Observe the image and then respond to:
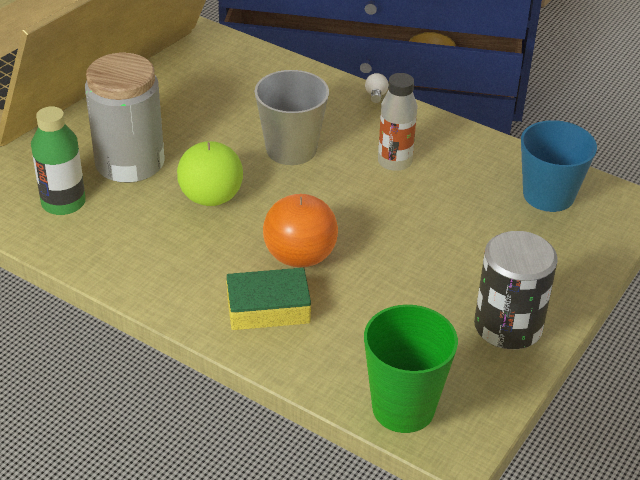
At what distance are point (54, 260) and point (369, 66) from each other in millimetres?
1208

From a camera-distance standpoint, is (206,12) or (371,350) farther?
(206,12)

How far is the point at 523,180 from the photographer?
146.3cm

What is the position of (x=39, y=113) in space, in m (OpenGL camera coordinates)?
(-0.315, 0.142, -1.374)

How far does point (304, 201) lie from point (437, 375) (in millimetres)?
294

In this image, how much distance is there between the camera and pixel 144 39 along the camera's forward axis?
1.622m

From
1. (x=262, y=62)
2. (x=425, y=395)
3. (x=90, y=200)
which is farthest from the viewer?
(x=262, y=62)

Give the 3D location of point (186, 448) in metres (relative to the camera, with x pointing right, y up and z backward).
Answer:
(-0.216, -0.337, -1.974)

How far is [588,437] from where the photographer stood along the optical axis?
200.9 centimetres

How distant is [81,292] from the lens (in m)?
1.345

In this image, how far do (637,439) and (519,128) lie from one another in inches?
33.42

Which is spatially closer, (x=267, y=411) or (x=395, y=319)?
(x=395, y=319)

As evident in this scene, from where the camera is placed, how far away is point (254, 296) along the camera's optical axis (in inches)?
51.09

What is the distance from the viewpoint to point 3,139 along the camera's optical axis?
4.980ft

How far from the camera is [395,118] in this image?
1461 millimetres

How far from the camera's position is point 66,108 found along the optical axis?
62.79 inches

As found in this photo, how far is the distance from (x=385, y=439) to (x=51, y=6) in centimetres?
89.1

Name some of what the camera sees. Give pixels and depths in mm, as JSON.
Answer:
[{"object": "cup", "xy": [408, 350], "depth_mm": 1224}, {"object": "bulb", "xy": [376, 86], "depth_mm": 1606}]
